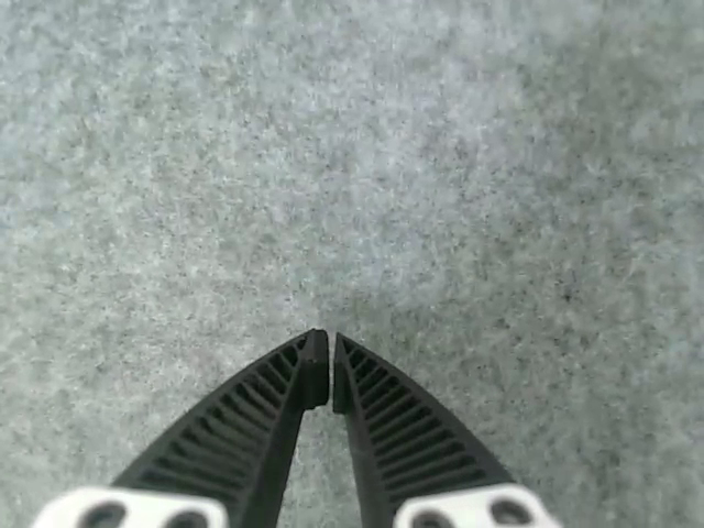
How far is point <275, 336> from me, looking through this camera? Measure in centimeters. about 13.7 cm
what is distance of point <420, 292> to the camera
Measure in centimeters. about 13.8 cm
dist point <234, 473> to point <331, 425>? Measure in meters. about 0.054 m
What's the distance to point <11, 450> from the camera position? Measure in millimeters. about 136 mm
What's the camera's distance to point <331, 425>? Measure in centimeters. about 13.3 cm
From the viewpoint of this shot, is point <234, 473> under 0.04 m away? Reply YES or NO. NO
